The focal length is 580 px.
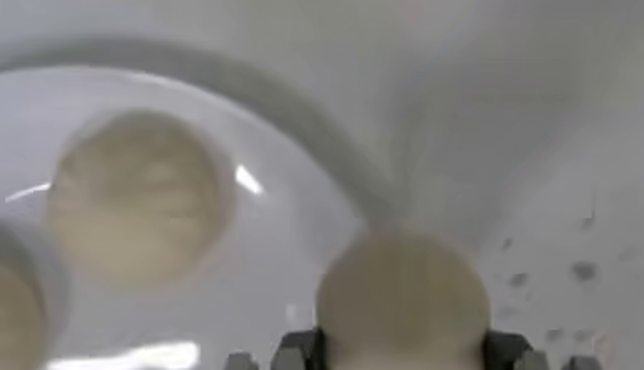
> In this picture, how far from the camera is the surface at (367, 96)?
I'd say 13.1 inches.
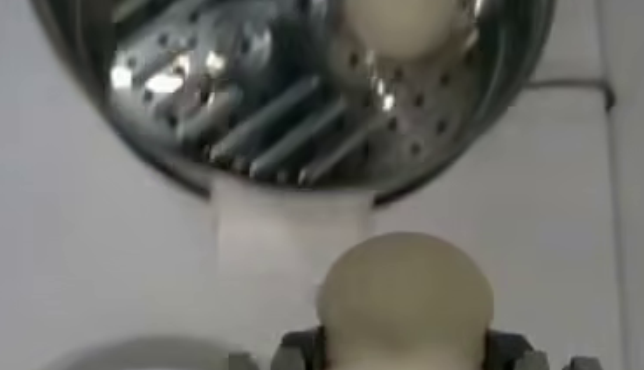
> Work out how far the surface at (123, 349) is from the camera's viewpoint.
Roughly 18.8 inches from the viewpoint.
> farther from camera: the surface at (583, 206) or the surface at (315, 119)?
The surface at (583, 206) sits farther back.
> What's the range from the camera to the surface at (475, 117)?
Roughly 13.2 inches from the viewpoint.
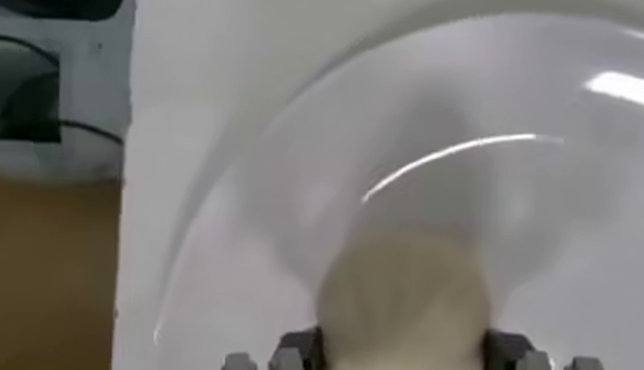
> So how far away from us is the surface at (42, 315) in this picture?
About 43.0 inches.
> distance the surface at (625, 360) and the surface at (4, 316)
44.4 inches or so.
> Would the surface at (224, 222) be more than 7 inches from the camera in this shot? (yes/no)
Yes.
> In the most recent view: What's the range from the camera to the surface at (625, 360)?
Looks like 9.7 inches.
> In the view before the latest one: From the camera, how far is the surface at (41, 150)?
Around 20.3 inches.
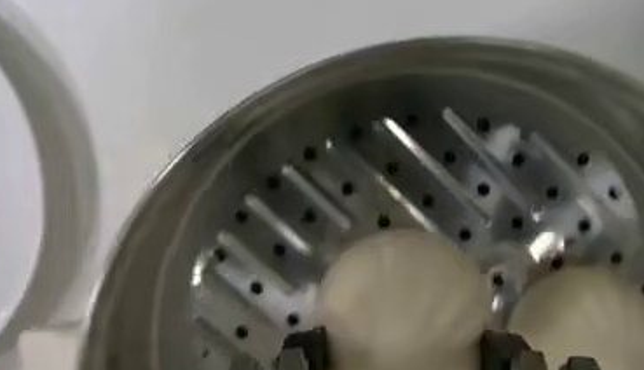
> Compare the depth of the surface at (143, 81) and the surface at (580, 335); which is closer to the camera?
the surface at (580, 335)
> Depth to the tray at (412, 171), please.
The depth is 11.2 inches.
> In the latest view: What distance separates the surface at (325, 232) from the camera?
The depth is 11.3 inches.
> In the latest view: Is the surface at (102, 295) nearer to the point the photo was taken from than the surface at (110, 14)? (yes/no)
Yes.
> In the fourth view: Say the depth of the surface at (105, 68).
About 17.2 inches from the camera.
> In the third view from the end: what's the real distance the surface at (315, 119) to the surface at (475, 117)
That's roughly 4.0 inches.
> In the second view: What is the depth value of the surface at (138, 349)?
The surface at (138, 349) sits about 18.8 inches away.
